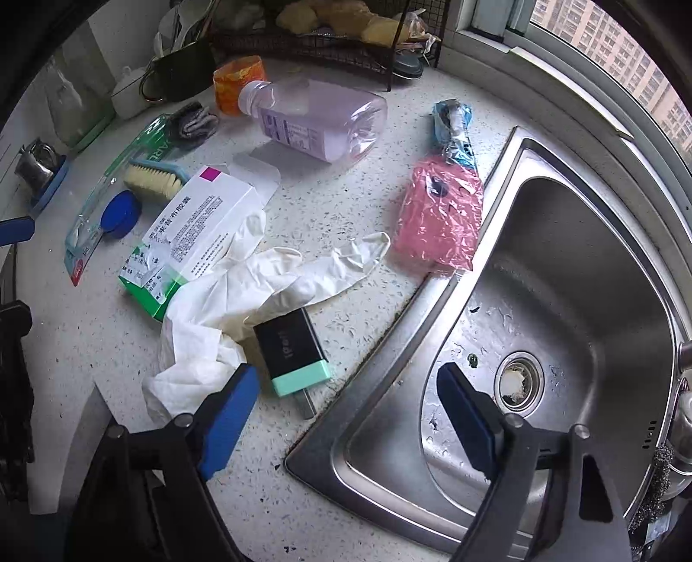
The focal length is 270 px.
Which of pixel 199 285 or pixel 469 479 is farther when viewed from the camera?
pixel 469 479

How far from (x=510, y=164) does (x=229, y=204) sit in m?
0.261

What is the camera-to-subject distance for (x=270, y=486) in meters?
0.122

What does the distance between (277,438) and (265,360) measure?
0.171ft

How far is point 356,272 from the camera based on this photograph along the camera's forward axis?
162mm

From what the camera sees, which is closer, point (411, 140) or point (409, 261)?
point (409, 261)

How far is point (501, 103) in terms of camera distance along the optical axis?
0.256 metres

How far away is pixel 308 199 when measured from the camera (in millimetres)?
184

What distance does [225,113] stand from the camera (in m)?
0.214

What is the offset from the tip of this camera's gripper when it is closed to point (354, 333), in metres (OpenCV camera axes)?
(0.002, -0.013, 0.024)

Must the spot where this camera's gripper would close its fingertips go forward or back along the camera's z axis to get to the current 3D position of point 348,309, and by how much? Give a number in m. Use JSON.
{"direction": "forward", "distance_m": 0.029}

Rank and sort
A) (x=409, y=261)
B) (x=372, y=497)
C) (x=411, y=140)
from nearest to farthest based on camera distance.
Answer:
(x=372, y=497)
(x=409, y=261)
(x=411, y=140)

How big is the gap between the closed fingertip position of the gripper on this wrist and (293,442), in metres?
0.059

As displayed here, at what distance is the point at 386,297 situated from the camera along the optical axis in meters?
0.161

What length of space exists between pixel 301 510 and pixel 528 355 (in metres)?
0.395

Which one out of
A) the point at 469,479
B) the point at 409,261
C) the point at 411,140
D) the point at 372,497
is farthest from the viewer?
the point at 469,479

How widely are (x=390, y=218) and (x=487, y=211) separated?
82mm

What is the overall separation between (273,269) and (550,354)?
44.9 cm

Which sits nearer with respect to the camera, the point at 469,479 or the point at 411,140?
the point at 411,140

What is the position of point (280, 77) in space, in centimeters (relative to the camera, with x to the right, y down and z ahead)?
(-9.1, -28.9, 25.5)

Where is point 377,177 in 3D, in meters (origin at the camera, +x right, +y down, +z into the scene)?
(0.023, -0.092, 0.193)

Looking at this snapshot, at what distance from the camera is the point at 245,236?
167 millimetres

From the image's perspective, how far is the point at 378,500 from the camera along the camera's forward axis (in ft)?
0.386

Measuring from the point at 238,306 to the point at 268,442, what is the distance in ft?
0.265

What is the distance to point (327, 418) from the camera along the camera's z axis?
0.440 feet

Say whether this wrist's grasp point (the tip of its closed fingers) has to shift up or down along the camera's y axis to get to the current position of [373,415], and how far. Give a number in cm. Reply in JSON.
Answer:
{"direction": "down", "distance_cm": 3.4}

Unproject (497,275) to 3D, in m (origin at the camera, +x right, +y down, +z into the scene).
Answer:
(0.241, -0.030, 0.379)
